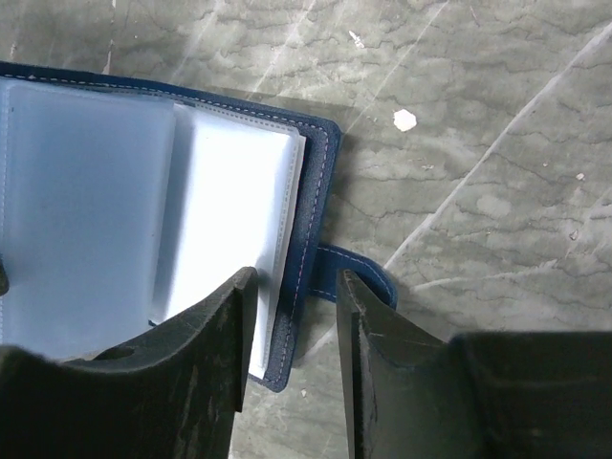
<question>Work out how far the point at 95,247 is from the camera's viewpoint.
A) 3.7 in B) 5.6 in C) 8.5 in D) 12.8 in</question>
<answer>B</answer>
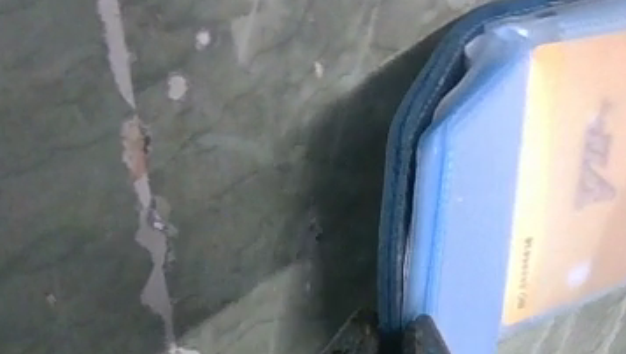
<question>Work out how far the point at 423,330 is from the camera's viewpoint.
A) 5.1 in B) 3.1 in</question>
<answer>A</answer>
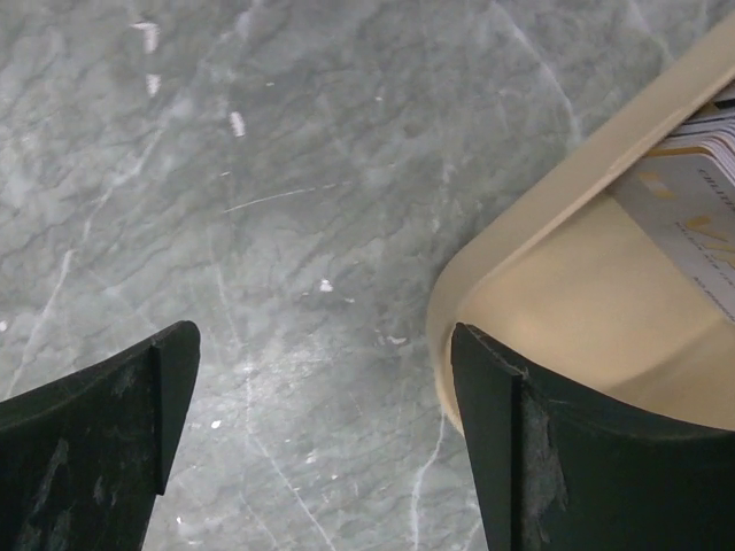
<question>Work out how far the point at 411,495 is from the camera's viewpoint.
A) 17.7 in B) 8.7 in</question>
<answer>B</answer>
